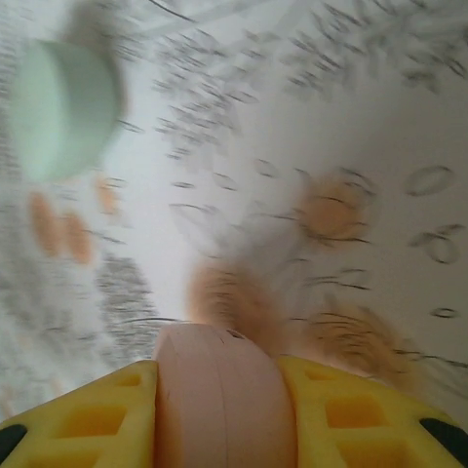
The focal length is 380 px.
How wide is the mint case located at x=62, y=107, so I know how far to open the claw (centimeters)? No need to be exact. I'd estimate 4cm.
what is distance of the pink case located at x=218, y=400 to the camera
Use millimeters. It's 71mm away.
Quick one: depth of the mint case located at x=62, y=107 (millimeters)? It's roughly 121mm from the lens.
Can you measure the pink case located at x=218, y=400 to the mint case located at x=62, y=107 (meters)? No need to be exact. Straight line: 0.10m.
